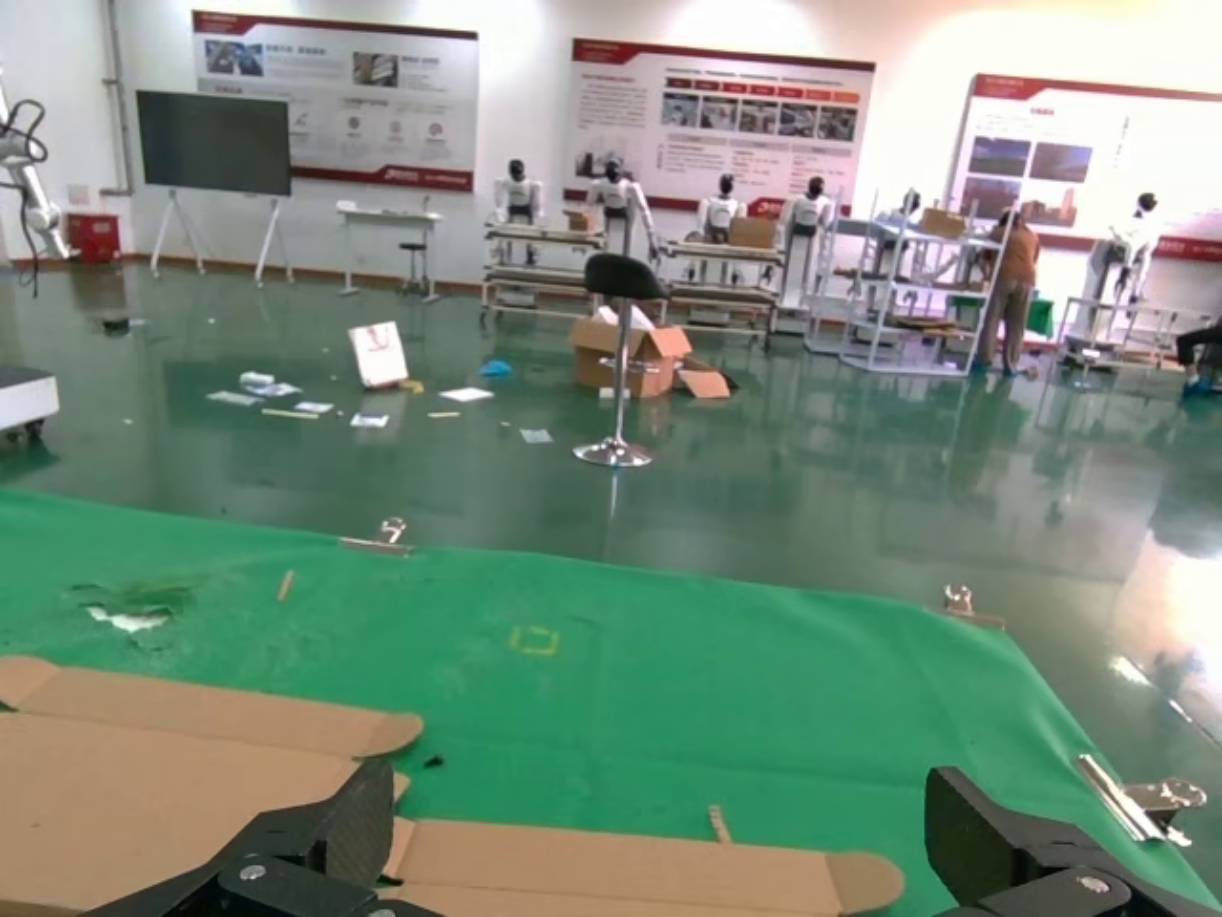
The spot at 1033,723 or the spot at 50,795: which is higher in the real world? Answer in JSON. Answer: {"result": "spot at 50,795"}
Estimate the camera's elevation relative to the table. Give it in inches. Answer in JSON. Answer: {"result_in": 13.8}
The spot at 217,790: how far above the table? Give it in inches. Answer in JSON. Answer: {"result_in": 0.8}
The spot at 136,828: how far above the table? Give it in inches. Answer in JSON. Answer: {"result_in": 1.4}
